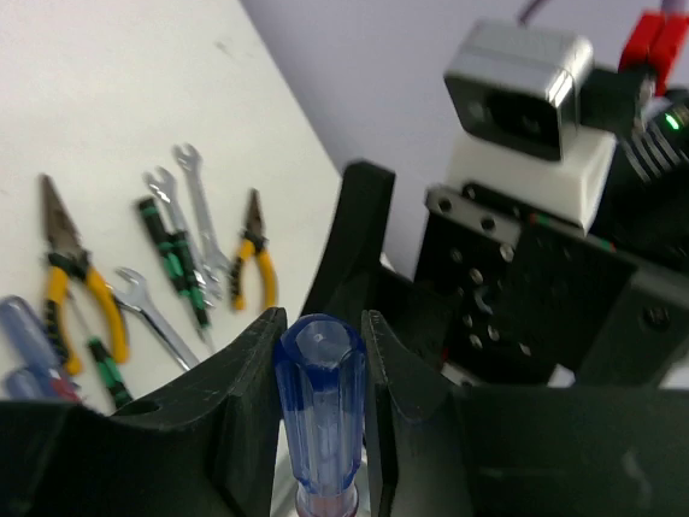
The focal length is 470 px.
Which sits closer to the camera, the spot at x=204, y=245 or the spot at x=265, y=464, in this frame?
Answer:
the spot at x=265, y=464
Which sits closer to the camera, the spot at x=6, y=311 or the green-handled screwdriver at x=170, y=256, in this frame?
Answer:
the spot at x=6, y=311
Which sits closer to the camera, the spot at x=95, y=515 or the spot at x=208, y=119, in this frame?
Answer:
the spot at x=95, y=515
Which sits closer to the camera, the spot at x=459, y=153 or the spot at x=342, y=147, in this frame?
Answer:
the spot at x=459, y=153
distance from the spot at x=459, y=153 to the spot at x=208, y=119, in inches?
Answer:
17.4 inches
